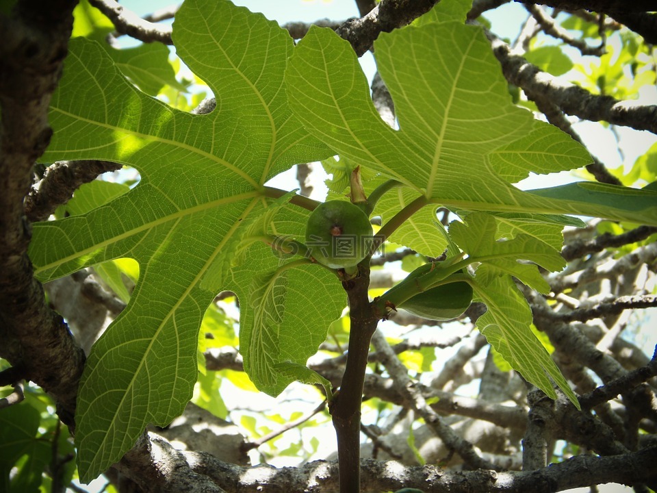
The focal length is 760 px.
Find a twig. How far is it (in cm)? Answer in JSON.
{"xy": [423, 406], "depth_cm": 63.2}
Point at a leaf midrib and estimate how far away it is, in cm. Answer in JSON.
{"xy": [147, 227], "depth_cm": 36.9}
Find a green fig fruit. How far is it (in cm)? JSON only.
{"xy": [438, 298], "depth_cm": 33.9}
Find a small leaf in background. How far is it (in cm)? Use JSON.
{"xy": [516, 331], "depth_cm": 35.8}
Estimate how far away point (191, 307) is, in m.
0.381
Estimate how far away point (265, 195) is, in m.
0.375
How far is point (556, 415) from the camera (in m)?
0.523
